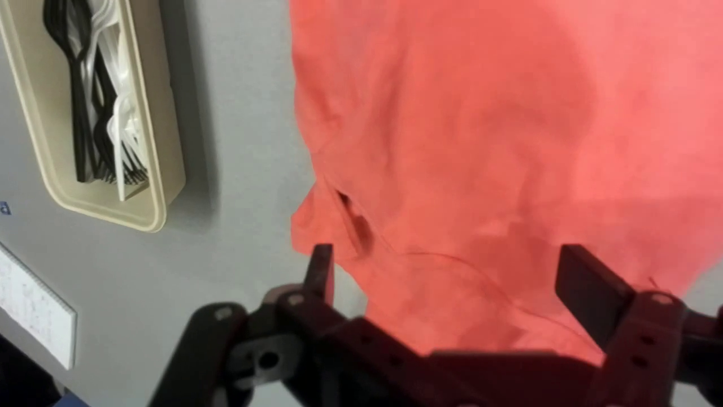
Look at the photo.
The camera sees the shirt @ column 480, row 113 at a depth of 220 mm.
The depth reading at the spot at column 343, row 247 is 295 mm.
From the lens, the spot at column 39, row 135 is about 371 mm away.
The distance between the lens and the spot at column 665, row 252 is 203 mm.
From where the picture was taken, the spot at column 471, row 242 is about 250 mm away.
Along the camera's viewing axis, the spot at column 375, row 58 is 233 mm out.
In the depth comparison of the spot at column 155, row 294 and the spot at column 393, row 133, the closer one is the spot at column 393, row 133.
